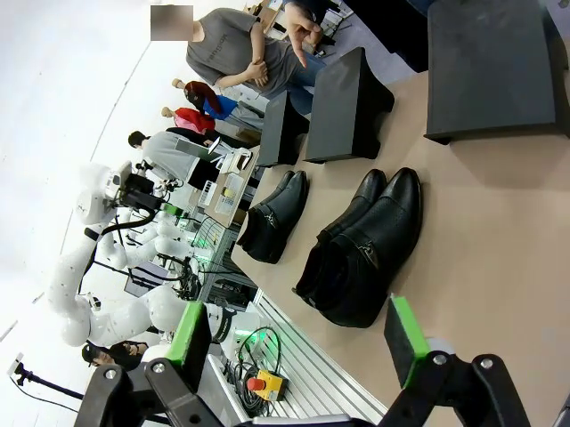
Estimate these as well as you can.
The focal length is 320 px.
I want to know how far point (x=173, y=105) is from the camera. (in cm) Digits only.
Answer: 325.6
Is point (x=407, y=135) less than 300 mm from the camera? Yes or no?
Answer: No
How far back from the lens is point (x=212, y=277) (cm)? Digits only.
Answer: 215.5
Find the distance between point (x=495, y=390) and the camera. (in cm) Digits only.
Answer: 7.0
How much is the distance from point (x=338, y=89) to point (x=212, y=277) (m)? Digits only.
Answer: 1.741
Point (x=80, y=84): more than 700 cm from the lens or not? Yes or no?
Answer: No
